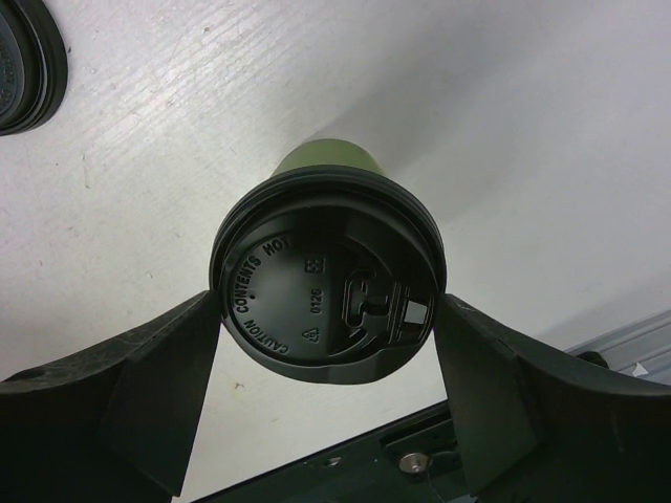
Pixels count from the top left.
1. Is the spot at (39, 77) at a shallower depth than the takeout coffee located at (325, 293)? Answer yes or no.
no
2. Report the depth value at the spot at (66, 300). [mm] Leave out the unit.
288
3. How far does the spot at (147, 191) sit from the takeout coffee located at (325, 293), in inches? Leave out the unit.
6.3
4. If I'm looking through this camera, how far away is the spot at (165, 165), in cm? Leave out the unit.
24.2
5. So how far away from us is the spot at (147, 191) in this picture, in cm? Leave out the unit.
25.0
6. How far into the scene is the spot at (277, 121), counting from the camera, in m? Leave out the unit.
0.231
